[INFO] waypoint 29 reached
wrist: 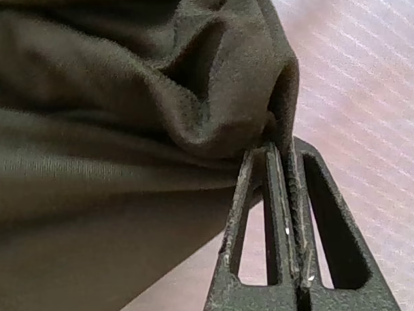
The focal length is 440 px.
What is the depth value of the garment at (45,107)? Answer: 16.4 centimetres
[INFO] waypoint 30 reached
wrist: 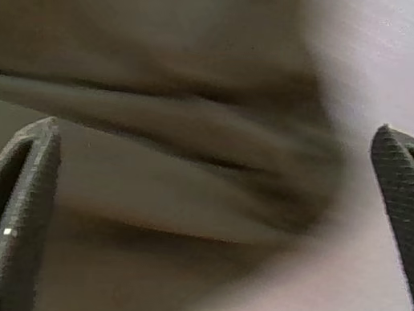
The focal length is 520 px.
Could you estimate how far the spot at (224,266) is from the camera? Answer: 23.6 centimetres
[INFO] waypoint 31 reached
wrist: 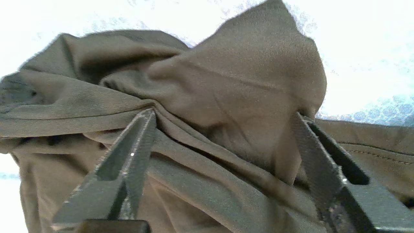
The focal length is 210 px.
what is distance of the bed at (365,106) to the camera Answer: 12.9 centimetres
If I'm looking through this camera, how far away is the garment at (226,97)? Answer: 9.9 centimetres
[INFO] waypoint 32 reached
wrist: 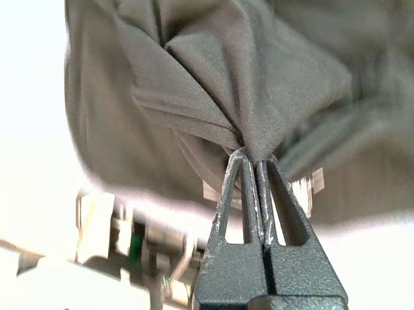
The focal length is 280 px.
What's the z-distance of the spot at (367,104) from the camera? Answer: 22.1 centimetres
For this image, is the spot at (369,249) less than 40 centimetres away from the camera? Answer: yes
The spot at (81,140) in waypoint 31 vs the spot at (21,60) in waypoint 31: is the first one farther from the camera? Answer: no
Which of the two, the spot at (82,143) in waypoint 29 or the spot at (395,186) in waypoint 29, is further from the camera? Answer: the spot at (395,186) in waypoint 29
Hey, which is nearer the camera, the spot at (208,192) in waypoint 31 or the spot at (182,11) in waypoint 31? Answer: the spot at (208,192) in waypoint 31
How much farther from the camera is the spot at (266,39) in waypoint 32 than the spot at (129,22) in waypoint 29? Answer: 4.2 centimetres
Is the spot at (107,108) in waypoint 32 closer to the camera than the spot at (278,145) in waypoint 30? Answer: no
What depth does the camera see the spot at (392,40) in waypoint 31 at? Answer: 11.9 centimetres
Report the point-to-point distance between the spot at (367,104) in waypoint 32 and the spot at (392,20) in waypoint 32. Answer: 6.5 centimetres
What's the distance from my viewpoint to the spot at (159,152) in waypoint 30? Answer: 22.7 centimetres
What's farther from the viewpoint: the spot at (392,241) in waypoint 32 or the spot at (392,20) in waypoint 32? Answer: the spot at (392,241) in waypoint 32
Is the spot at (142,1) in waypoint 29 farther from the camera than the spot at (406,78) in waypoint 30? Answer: no
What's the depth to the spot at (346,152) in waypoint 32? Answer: 22.6 centimetres
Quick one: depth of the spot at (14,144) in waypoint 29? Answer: 15.8 centimetres
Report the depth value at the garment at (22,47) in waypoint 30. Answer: 21.7 centimetres
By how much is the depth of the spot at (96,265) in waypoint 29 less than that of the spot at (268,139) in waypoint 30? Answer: 4.7 centimetres
